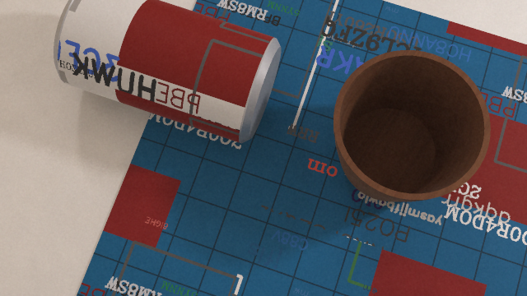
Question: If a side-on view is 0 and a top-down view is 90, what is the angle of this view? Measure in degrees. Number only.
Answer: 75

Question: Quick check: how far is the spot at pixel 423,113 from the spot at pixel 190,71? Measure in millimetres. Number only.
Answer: 150

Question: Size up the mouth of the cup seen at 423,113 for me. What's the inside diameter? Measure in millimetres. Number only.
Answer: 78

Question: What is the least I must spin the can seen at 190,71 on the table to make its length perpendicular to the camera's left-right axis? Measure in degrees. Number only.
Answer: 71

